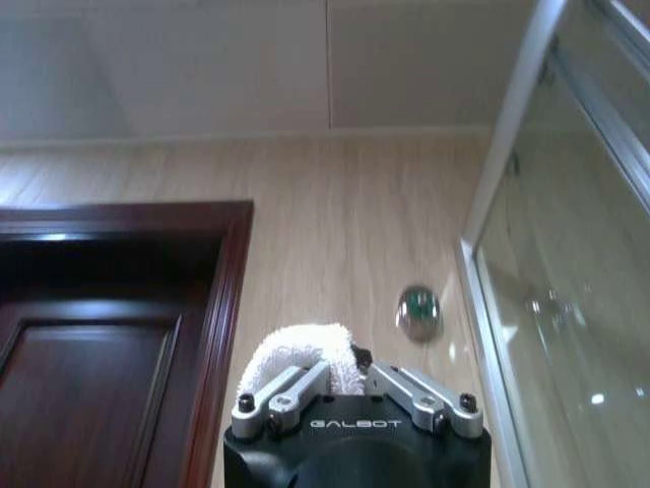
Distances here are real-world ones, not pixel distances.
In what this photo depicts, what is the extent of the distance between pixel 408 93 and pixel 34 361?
3.632 feet

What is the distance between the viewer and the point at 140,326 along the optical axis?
84.1cm

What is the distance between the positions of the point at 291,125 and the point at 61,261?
69.3 cm

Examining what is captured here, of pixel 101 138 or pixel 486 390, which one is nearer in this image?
pixel 486 390

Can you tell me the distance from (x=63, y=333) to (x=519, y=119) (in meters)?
1.086

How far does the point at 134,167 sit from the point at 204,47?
0.358 metres

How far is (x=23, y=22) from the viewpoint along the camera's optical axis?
2.856 feet

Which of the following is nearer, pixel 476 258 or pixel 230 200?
pixel 476 258

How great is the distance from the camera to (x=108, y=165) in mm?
1012

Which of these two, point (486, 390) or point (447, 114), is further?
point (447, 114)

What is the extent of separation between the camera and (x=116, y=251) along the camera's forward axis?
86.2 centimetres

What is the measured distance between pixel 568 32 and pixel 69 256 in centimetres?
112.7

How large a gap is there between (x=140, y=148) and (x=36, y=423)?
617mm

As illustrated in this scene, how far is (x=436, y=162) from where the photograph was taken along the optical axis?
943 millimetres

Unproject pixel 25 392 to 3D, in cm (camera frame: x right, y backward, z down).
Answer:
(-71.4, -77.4, 25.4)

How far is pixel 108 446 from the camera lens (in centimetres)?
70.8

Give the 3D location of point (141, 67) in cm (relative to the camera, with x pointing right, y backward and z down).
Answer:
(-52.5, -92.2, -38.2)

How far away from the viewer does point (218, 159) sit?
0.994 meters

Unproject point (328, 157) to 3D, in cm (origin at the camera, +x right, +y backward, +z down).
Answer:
(-0.1, -97.2, -20.3)

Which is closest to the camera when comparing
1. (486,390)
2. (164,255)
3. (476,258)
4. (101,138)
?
(486,390)

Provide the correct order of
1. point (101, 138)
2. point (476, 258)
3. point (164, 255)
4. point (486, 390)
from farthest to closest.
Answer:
1. point (101, 138)
2. point (164, 255)
3. point (476, 258)
4. point (486, 390)

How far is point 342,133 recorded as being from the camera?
1016mm

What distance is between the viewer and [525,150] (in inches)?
23.39
